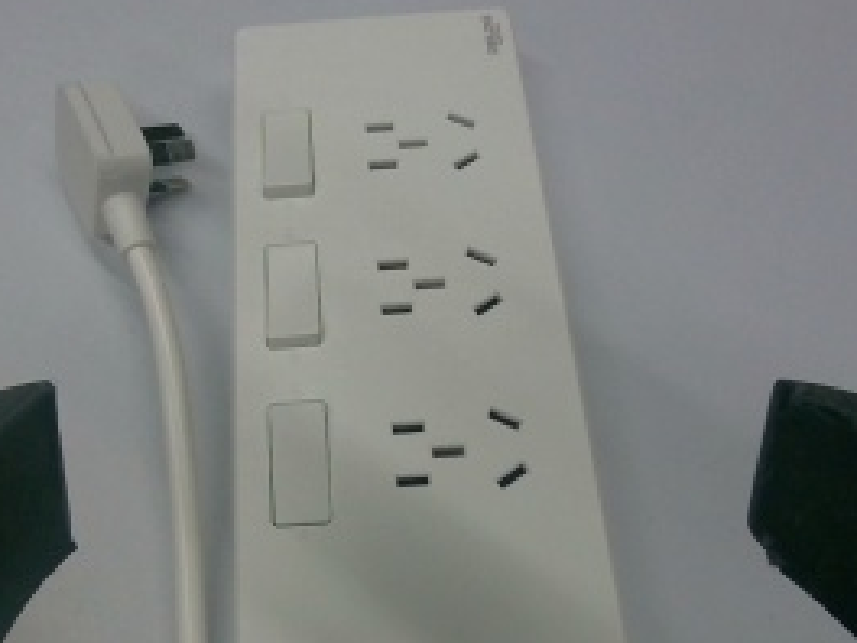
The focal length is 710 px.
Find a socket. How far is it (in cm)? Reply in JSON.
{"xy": [430, 625], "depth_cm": 15.5}
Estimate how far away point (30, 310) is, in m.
0.215
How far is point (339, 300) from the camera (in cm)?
18.4
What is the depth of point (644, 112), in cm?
22.8
